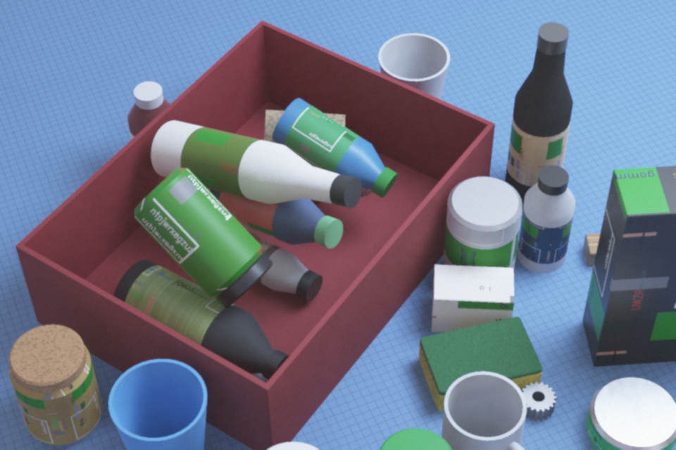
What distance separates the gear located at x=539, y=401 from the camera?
1.31 m

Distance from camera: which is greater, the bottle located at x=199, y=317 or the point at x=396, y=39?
The point at x=396, y=39

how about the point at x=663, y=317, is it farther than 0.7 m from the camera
Yep

